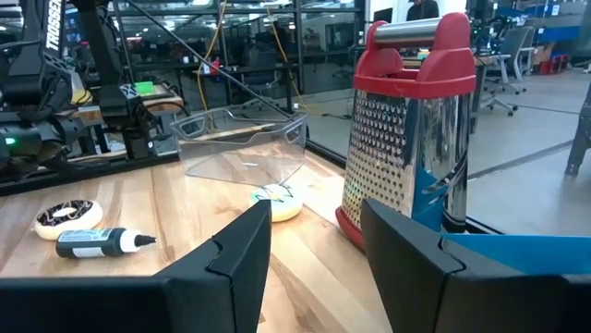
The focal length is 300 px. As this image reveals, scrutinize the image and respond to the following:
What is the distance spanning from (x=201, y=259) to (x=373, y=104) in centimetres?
27.8

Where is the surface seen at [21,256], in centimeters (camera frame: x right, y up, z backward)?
(-36.5, -12.1, -39.8)

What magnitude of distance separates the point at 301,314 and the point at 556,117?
4.849 m

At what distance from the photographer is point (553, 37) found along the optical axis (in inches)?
182.00

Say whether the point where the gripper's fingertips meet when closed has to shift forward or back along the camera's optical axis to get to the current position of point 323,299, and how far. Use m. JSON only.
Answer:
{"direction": "forward", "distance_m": 0.195}

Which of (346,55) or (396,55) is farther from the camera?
(346,55)

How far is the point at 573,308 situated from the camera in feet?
0.117

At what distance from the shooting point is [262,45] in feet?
13.913

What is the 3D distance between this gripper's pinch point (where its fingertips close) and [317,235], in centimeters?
30.6

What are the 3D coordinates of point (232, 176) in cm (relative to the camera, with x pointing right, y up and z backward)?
(-12.0, -1.9, -57.6)

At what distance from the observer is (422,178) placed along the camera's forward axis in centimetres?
28.5

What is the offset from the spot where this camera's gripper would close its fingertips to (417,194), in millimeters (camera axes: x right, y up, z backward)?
(108, -9, -180)

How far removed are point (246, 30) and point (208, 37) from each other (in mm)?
578

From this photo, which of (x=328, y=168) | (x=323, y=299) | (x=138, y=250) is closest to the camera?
(x=323, y=299)

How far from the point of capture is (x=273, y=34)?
4.211 m

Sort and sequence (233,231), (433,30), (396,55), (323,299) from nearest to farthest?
(233,231), (433,30), (323,299), (396,55)

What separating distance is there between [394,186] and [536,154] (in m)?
3.287

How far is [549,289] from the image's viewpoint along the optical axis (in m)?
0.038

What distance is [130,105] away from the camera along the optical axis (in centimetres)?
61.9

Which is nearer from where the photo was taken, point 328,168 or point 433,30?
point 433,30

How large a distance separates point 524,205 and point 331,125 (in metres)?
2.388

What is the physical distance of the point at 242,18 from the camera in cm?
406.7

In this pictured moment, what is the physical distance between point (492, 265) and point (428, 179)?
24.0 centimetres

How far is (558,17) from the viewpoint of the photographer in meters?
4.532

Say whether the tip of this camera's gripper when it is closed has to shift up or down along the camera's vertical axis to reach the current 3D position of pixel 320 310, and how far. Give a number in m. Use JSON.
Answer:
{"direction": "down", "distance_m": 0.122}

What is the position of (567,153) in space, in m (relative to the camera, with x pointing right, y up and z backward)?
(2.513, 0.121, -2.745)
